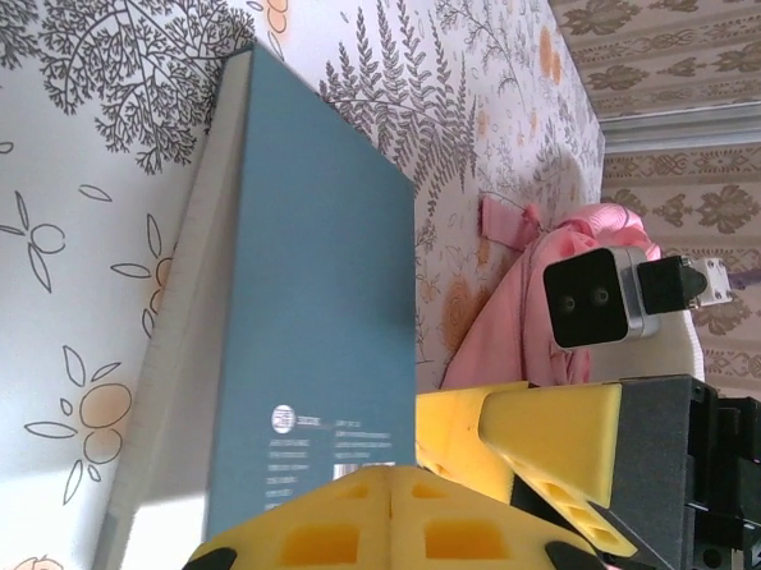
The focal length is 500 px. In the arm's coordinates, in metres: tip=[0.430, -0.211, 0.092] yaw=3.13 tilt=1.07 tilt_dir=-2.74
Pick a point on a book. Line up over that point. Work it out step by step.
Book: at (278, 386)
Spot straight below the gripper: (233, 448)
Offset right in the image: about 0.016 m
Offset up in the image: about 0.010 m
Image right, in the arm's axes = (cos(yaw), sin(yaw)) = (cos(3.13), sin(3.13)) = (-1.000, 0.012)
Image up, in the arm's axes = (-sin(yaw), cos(yaw)) = (-0.012, -1.000)
Move = offset right * image right + offset up * image up = 0.016 * (-1.000, 0.012) + 0.010 * (-0.012, -1.000) = (-0.016, -0.010) m
New position = tip + move = (0.430, -0.211) + (-0.016, -0.010) = (0.414, -0.221) m
Distance to move = sqrt((-0.016)^2 + (-0.010)^2) = 0.019 m
Lined up before moving (within 0.02 m)? 0.019 < 0.02, so yes
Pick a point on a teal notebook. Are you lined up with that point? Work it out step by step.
Teal notebook: at (317, 386)
Spot straight below the gripper: (233, 448)
Offset right in the image: about 0.032 m
Offset up in the image: about 0.007 m
Image right, in the arm's axes = (cos(yaw), sin(yaw)) = (cos(3.13), sin(3.13)) = (-1.000, 0.012)
Image up, in the arm's axes = (-sin(yaw), cos(yaw)) = (-0.012, -1.000)
Move = offset right * image right + offset up * image up = 0.032 * (-1.000, 0.012) + 0.007 * (-0.012, -1.000) = (-0.032, -0.007) m
New position = tip + move = (0.430, -0.211) + (-0.032, -0.007) = (0.398, -0.218) m
Distance to move = sqrt((-0.032)^2 + (-0.007)^2) = 0.033 m
Lined up (within 0.02 m)? 0.033 >= 0.02, so no
